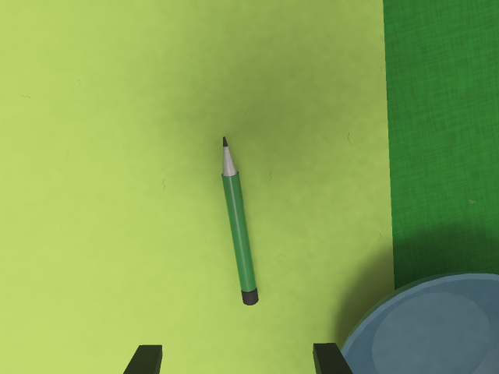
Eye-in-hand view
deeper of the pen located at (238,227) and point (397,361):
point (397,361)
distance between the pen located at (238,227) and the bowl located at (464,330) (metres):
0.142
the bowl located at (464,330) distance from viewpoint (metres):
0.292
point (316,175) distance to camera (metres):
0.260
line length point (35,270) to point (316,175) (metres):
0.151
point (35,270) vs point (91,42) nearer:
point (91,42)
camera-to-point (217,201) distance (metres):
0.262
